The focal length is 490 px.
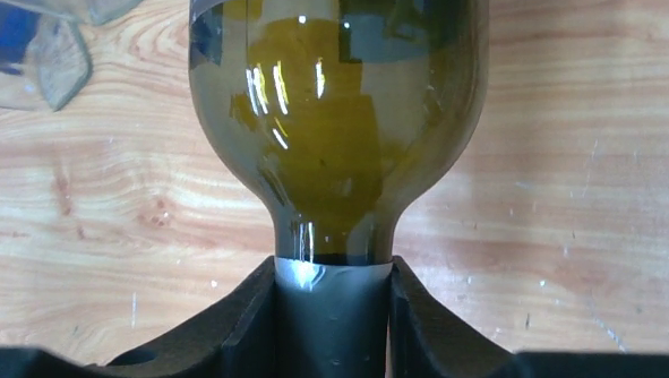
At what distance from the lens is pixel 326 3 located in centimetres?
10.2

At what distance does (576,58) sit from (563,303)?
9.5 centimetres

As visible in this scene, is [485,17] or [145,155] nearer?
[485,17]

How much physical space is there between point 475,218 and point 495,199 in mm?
11

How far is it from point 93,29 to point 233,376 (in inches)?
11.63

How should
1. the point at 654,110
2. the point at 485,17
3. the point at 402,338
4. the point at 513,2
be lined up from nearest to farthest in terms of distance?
the point at 402,338
the point at 485,17
the point at 654,110
the point at 513,2

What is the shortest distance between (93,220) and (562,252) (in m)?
0.280

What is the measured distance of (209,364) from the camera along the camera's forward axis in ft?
0.232

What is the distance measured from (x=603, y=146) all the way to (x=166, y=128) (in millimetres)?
226

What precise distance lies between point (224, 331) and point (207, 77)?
60mm

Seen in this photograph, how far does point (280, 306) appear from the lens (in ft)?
0.396

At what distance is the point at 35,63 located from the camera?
338mm

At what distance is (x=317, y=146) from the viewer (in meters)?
0.108

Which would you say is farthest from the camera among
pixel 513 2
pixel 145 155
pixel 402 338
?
pixel 145 155

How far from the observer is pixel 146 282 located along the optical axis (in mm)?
301

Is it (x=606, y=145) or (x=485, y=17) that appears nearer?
(x=485, y=17)

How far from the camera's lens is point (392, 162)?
0.111 metres

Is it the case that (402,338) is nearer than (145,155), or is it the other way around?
(402,338)

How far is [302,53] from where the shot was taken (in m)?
0.103

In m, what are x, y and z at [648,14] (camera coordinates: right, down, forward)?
(0.112, -0.062, 0.170)

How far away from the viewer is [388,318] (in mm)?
123

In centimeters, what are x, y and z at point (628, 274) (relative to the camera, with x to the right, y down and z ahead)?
(11.1, 3.2, 17.6)

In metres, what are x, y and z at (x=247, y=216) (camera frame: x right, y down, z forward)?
(-0.046, 0.015, 0.261)
